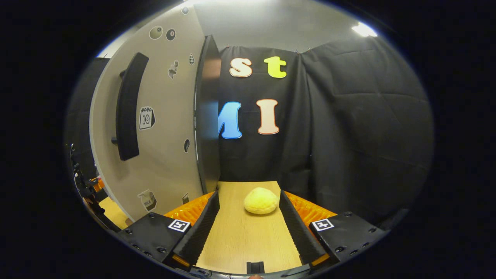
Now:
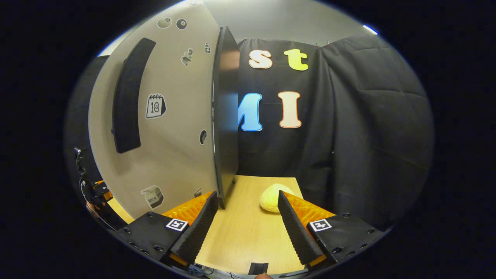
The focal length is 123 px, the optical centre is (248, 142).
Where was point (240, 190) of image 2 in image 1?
[224, 195]
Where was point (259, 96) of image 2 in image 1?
[238, 104]
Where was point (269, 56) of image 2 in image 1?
[249, 64]
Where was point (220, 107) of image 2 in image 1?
[201, 116]
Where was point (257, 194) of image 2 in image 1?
[240, 198]
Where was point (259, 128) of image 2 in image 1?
[239, 135]
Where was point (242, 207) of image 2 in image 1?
[228, 211]
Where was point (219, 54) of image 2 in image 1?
[201, 65]
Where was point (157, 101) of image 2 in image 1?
[148, 114]
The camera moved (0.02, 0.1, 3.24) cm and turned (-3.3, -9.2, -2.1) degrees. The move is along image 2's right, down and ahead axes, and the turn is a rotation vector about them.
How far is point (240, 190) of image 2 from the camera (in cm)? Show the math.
Same point in image 1: (224, 195)
Lens distortion: too large to triangulate
Depth ~ 61.8 cm
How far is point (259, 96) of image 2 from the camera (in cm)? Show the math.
Same point in image 1: (238, 104)
Lens distortion: too large to triangulate
Depth ~ 75.7 cm
